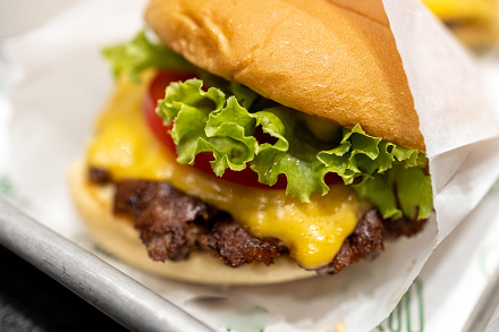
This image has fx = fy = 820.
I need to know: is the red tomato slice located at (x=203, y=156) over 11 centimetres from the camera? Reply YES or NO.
YES.
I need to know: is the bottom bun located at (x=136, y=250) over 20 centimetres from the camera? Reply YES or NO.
YES.
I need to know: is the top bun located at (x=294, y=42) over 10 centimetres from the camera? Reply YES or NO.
YES.
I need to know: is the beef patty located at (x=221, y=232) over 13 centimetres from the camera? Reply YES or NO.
YES.
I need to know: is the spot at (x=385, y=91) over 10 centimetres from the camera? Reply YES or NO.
YES.
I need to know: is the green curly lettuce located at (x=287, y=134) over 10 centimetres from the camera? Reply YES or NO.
YES.
